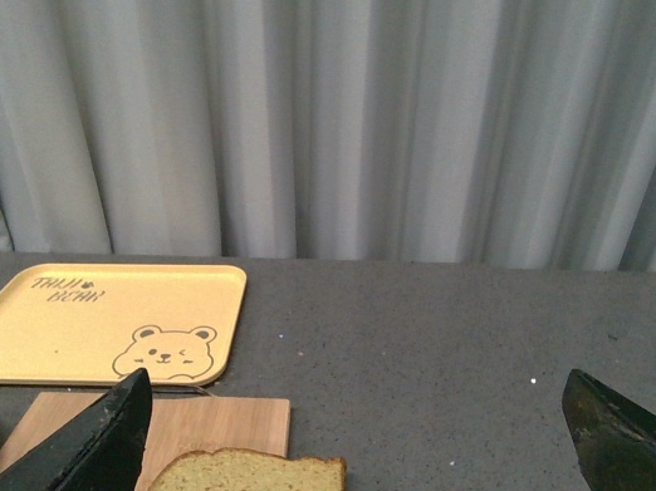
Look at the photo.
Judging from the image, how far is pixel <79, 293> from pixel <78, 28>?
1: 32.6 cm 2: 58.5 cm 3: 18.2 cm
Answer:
1
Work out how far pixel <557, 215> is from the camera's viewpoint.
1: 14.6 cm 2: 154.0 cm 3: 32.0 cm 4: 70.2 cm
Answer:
4
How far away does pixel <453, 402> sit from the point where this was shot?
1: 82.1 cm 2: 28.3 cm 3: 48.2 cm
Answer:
3
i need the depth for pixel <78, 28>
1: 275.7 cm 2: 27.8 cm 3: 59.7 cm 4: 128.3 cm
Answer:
3
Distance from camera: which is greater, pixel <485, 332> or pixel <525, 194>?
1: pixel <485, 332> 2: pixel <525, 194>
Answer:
2
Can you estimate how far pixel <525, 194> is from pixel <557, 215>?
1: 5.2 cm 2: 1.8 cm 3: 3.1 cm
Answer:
1
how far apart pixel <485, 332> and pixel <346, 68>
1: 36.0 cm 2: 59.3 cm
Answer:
1
